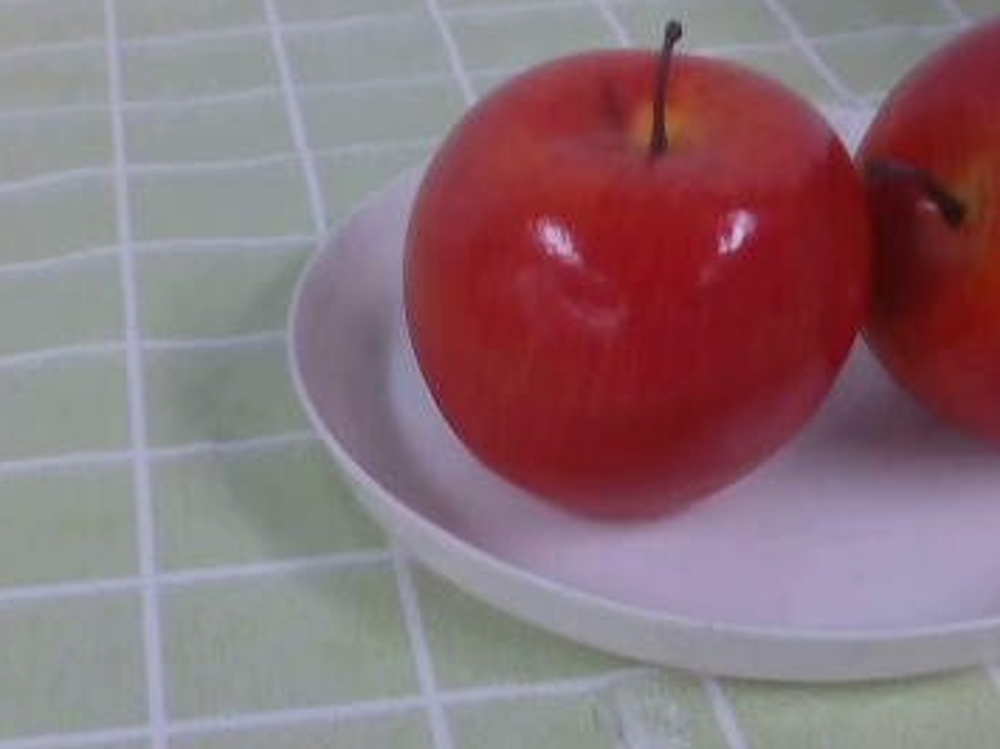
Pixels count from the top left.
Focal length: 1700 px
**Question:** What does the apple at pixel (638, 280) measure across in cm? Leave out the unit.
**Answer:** 7.9

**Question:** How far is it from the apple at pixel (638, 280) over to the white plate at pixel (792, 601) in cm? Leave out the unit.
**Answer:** 6.7

